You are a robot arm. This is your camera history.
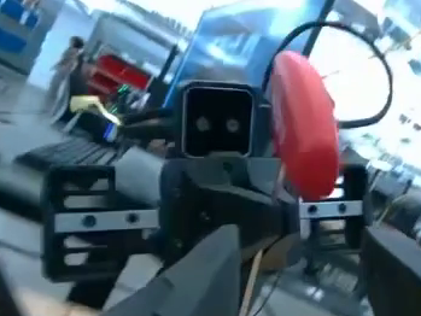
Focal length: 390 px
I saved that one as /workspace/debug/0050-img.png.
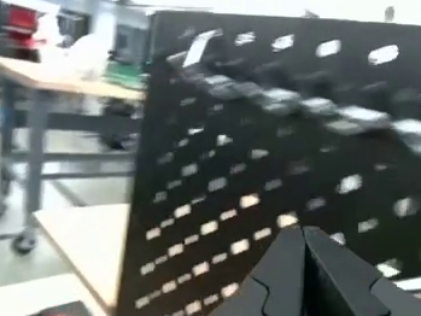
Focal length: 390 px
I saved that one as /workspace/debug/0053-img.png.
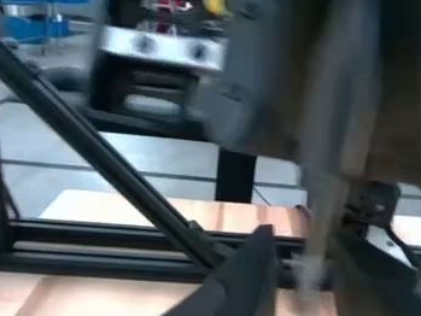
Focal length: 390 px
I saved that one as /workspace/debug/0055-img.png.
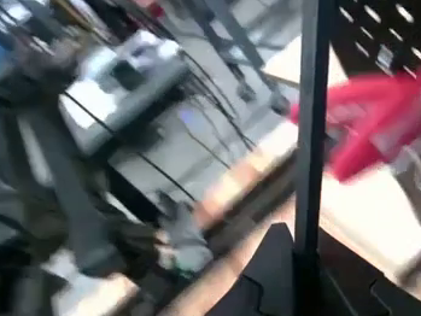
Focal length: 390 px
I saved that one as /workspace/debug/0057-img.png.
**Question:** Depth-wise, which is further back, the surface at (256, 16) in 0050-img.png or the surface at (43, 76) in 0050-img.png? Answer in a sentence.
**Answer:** Comparing the surface at (256, 16) in 0050-img.png with the surface at (43, 76) in 0050-img.png, the object at greater depth is the surface at (43, 76) in 0050-img.png.

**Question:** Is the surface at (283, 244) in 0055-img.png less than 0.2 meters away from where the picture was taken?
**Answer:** No

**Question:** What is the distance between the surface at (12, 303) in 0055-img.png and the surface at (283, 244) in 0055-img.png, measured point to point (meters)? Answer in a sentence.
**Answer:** Going straight from the surface at (12, 303) in 0055-img.png to the surface at (283, 244) in 0055-img.png covers 0.27 meters.

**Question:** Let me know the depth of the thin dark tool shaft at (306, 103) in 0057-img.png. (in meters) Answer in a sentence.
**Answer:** The estimated depth of the thin dark tool shaft at (306, 103) in 0057-img.png from the camera is 0.08 meters.

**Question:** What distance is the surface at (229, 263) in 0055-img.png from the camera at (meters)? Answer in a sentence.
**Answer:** The distance between the lens and the surface at (229, 263) in 0055-img.png is 0.08 meters.

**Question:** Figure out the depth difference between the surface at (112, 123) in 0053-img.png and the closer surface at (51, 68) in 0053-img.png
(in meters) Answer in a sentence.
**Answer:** The difference in camera distance, the surface at (112, 123) in 0053-img.png minus the surface at (51, 68) in 0053-img.png, is 0.54 meters.

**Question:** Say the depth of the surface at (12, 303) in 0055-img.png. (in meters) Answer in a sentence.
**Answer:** The surface at (12, 303) in 0055-img.png is at a depth of 0.36 meters.

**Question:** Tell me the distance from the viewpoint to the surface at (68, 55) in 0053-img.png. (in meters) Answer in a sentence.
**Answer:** From the lens, the surface at (68, 55) in 0053-img.png is about 2.43 meters away.

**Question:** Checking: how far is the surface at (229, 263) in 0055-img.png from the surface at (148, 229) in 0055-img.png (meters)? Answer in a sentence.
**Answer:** The actual distance between the surface at (229, 263) in 0055-img.png and the surface at (148, 229) in 0055-img.png is close to 0.38 meters.

